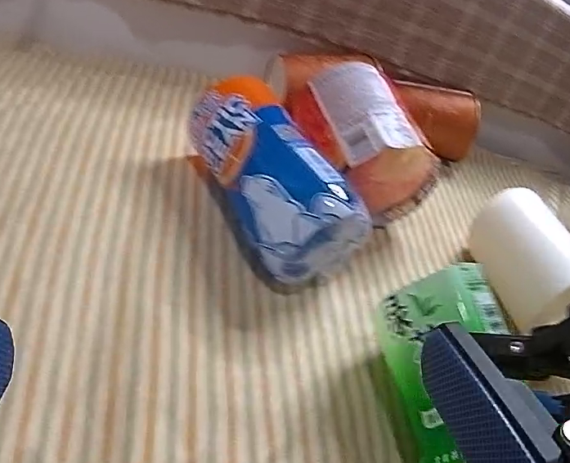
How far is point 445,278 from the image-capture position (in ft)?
0.770

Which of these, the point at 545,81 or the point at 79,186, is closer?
the point at 79,186

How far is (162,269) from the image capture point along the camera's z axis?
0.266 meters

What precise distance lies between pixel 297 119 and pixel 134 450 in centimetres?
25.7

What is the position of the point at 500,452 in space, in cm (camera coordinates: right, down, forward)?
(4.0, 4.0, 8.0)

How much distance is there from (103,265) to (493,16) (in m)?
0.407

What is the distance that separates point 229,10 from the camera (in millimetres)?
384

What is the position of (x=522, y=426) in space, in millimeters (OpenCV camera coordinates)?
(43, 35, 78)

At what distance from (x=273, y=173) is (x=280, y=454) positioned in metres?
0.145

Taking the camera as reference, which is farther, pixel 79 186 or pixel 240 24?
pixel 240 24

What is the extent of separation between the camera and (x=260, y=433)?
0.728ft

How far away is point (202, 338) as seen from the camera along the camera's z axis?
0.246 meters

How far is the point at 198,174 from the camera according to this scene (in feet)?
1.088

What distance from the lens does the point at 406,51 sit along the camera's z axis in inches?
17.32

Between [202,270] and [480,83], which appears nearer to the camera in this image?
[202,270]

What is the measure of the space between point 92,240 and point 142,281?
0.037 m

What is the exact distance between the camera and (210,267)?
0.280m

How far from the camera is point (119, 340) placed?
0.741ft

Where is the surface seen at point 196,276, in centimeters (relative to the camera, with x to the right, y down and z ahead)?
(-4.8, 2.5, 27.2)

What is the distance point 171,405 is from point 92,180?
0.489 feet

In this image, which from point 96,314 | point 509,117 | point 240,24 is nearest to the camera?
point 96,314

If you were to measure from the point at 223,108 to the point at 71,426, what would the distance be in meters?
0.201

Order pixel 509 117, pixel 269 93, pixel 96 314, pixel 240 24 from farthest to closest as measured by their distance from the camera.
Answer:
pixel 509 117 → pixel 240 24 → pixel 269 93 → pixel 96 314
